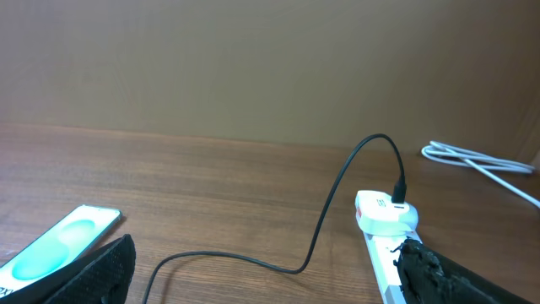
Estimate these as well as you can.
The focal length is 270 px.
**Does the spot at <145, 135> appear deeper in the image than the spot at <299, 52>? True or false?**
true

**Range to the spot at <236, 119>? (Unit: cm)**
63.0

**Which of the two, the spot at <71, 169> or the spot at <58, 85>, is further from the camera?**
spot at <58, 85>

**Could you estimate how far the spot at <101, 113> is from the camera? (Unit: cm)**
65.0

